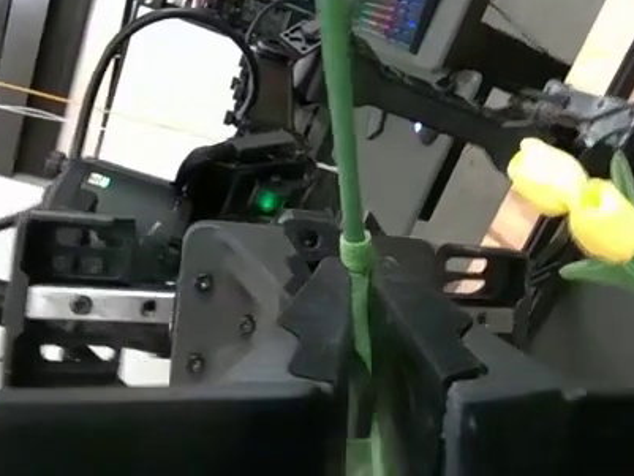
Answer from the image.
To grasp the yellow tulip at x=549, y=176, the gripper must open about 4.5 cm.
